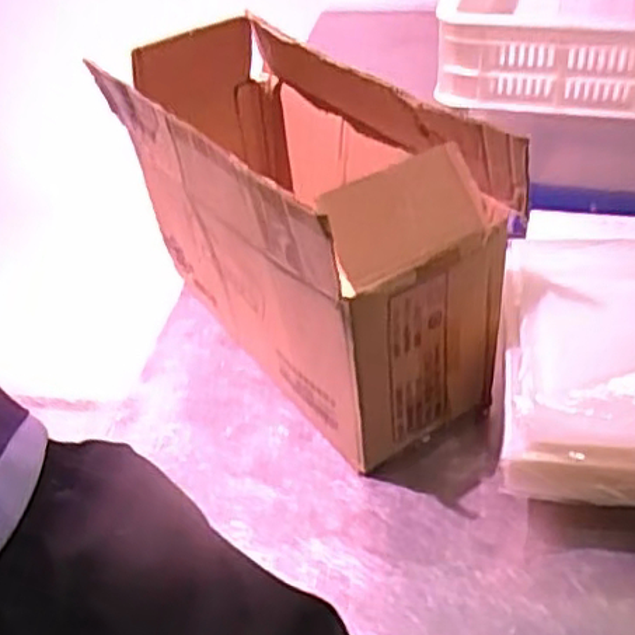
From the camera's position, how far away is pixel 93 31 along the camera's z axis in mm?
773

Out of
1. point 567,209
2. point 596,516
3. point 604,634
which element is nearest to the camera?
point 604,634

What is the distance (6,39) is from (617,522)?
730 mm

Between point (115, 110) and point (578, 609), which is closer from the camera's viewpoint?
point (578, 609)

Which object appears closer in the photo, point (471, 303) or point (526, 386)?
point (526, 386)

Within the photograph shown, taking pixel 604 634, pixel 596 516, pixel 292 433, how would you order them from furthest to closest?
pixel 292 433, pixel 596 516, pixel 604 634

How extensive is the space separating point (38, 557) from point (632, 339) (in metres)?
0.500

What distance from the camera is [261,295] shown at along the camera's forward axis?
0.708 meters

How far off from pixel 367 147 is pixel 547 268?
0.717ft

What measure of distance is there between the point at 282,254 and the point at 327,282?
0.053 meters

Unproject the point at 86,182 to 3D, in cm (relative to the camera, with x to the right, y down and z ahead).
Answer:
(-24.5, -14.2, 89.9)

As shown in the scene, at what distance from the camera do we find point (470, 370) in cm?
73.1

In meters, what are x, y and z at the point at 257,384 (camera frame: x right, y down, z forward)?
(-0.057, 0.064, 0.802)

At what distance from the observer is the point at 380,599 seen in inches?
24.80

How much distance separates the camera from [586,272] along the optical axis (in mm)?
754

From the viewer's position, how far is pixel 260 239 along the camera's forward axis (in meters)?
0.636

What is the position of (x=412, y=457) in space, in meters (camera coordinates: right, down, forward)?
(0.082, 0.120, 0.719)

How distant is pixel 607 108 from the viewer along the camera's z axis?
3.044ft

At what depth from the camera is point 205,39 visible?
0.876 metres

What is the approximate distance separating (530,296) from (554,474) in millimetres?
172

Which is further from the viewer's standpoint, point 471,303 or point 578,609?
point 471,303

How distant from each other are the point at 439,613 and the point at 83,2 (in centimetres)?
59.7

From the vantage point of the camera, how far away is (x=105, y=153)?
2.827 feet
